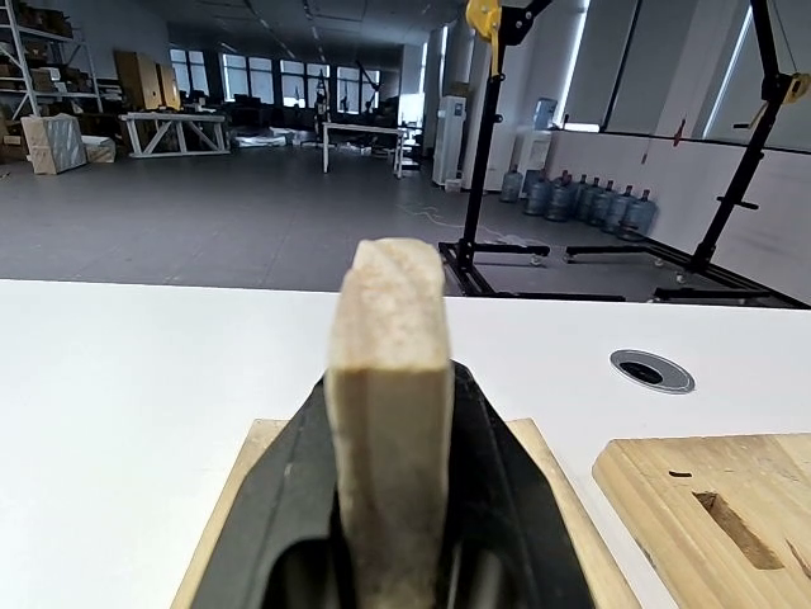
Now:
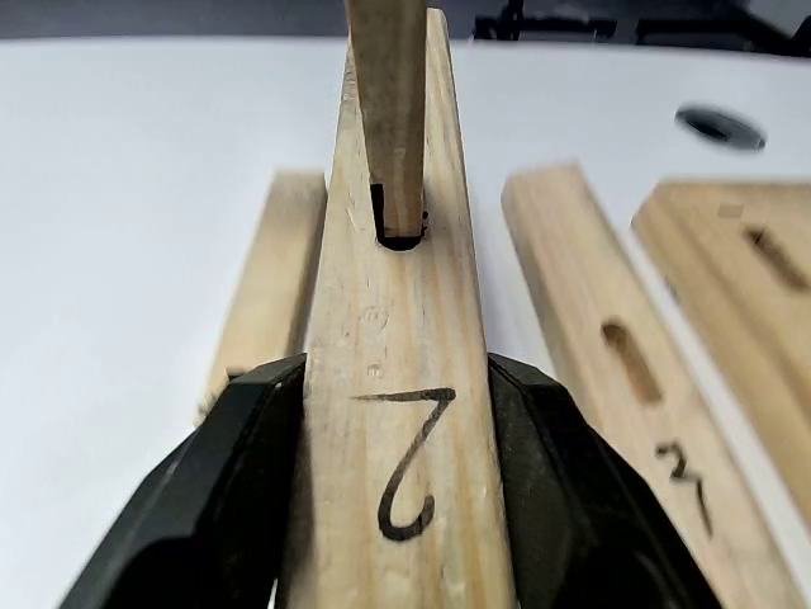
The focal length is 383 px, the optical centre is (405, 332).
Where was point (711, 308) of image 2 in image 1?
[686, 589]
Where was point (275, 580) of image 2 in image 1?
out of view
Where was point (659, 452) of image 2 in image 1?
out of view
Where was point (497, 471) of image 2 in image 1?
out of view
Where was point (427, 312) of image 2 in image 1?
out of view
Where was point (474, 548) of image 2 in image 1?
out of view
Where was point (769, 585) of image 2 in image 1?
out of view
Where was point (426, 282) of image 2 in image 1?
out of view
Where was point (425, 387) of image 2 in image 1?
out of view
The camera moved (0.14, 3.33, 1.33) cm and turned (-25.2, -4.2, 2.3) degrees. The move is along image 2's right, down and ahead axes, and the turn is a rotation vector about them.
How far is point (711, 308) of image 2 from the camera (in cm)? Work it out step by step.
Match in image 1: (686, 589)
Lens distortion: small
Corrected for the turn = (686, 589) rotated by (25.2, 4.2, -2.3) degrees = (687, 387)
Disparity in y = 387 - 308 = 79 px
Pixels from centre = 387 - 332 = 55 px
Depth = (focal length · move down - pixels from centre · move ahead) / disparity = (383 · 3.33 - 55 · 1.33) / 79 = (1275.39 - 73.15) / 79 = 1202.24 / 79 = 15.2 cm
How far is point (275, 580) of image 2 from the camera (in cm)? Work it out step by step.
Match in image 1: out of view, so can't triangulate
Depth ≈ 7.0 cm
